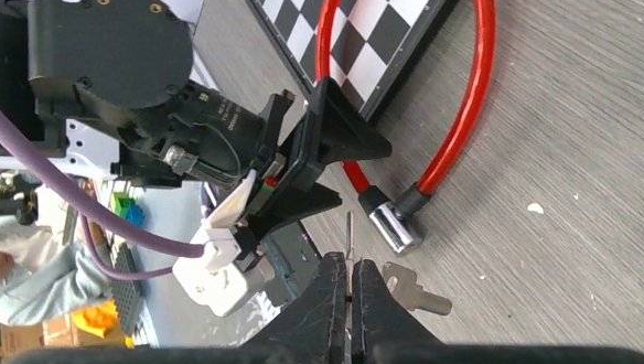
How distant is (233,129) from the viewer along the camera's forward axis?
0.313 meters

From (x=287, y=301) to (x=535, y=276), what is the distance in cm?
29.3

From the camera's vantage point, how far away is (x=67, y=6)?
9.47 inches

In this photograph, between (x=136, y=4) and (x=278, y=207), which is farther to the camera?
(x=278, y=207)

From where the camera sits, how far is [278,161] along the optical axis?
294 mm

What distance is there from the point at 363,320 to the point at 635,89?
0.242 metres

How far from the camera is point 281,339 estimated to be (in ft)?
0.266

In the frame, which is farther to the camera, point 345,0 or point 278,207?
point 345,0

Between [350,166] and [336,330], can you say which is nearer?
[336,330]

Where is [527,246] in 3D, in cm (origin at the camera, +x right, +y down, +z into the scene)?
(13.4, 4.2, 29.8)

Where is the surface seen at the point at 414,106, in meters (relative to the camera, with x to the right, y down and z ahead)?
(0.075, -0.060, 0.383)

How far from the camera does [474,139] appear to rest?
334 millimetres

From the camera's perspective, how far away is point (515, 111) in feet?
1.014

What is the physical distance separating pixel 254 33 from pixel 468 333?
1.431 ft

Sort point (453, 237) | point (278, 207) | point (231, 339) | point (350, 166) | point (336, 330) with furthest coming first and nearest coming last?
point (231, 339), point (350, 166), point (278, 207), point (453, 237), point (336, 330)

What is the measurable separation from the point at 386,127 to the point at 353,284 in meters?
0.305

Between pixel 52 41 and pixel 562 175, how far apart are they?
11.15 inches

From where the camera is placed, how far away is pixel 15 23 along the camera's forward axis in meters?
0.278

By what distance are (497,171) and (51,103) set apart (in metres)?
0.269

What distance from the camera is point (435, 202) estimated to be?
36.2 centimetres

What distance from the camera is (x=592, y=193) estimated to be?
26.6 centimetres

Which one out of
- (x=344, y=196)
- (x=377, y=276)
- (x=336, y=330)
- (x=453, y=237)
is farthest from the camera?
(x=344, y=196)

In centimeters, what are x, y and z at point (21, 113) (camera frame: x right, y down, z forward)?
(-16.4, -3.7, 27.7)
